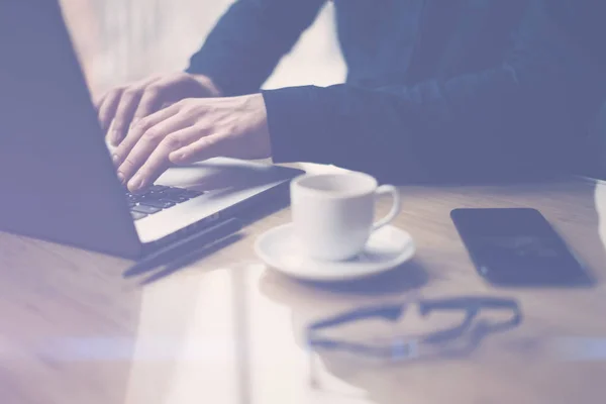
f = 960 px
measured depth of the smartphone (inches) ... 30.0
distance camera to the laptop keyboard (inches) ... 33.9
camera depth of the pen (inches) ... 30.8
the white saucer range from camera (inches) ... 28.6
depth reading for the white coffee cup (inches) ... 28.5
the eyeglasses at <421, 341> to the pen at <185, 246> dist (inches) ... 9.0
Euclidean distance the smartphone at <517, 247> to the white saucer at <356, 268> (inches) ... 5.3
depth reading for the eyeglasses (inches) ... 25.5
